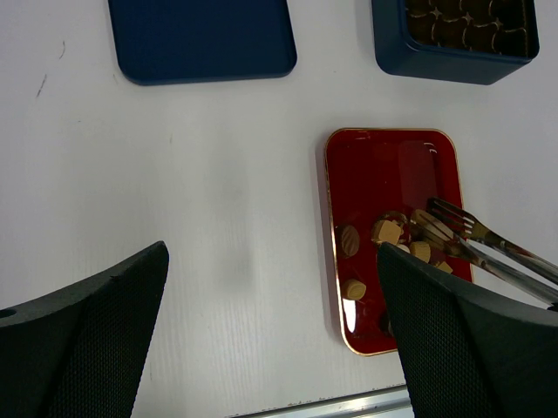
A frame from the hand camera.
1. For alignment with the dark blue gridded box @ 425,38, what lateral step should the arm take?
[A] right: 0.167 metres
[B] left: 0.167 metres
A
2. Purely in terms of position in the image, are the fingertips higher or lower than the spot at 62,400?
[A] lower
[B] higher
B
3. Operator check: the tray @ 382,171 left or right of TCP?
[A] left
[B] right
B
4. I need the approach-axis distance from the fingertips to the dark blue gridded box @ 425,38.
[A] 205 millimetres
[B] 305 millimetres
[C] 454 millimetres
B
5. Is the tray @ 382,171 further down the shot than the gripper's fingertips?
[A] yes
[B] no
B
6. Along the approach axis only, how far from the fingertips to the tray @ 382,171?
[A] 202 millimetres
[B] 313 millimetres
A
